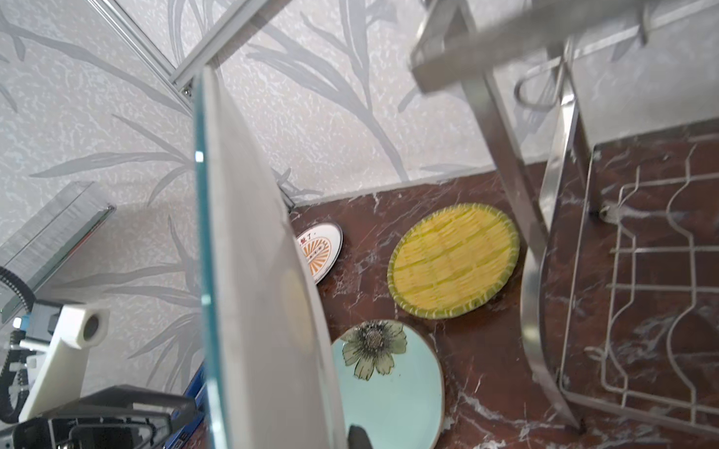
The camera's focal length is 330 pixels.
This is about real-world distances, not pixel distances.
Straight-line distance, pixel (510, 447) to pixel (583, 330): 12.9 cm.
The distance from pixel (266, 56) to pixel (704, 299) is 66.0 cm.
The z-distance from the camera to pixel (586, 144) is 36.5 cm.
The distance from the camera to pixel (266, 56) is 62.2 cm.
